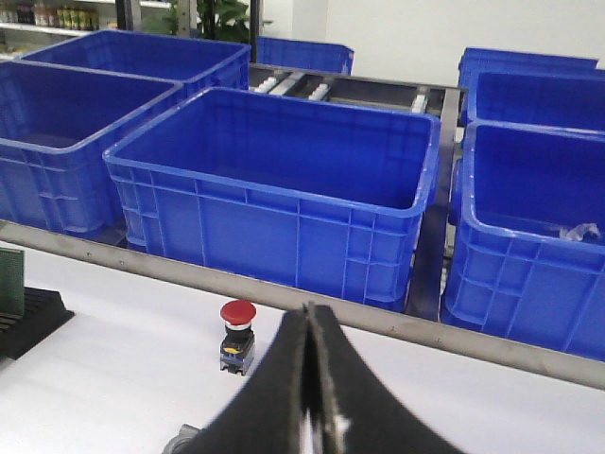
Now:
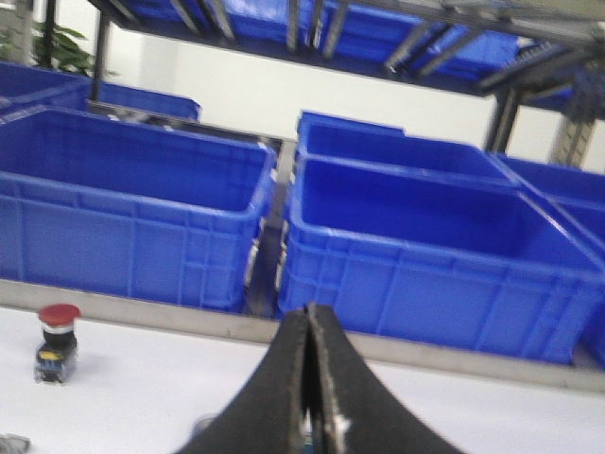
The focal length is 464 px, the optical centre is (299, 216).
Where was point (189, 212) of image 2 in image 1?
[351, 208]
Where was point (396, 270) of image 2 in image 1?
[596, 278]
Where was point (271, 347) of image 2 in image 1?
on the gripper
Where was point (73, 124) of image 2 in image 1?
[238, 103]
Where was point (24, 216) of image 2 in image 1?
[203, 208]
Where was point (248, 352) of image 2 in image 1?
[413, 351]
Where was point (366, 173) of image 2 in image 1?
[554, 140]
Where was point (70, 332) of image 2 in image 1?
[248, 328]
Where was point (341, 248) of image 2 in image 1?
[526, 251]
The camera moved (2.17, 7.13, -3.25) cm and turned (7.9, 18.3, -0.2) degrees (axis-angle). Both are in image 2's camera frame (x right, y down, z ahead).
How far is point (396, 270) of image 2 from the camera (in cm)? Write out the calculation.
Match in image 1: (596, 278)
Lens distortion: small
Without the rotation = (596, 278) rotated by (-7.9, -18.3, 0.2) degrees = (422, 333)
Disparity in y = 333 - 270 = 63 px
Pixels from centre = 333 - 216 = 117 px
Depth = (focal length × move down - pixels from centre × move ahead) / disparity = (464 × 7.13 - 117 × (-3.25)) / 63 = (3308.32 - (-380.25)) / 63 = 3688.57 / 63 = 58.5 cm
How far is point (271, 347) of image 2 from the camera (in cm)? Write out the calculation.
Match in image 1: it moves with the camera, so can't triangulate
Depth ≈ 9.3 cm
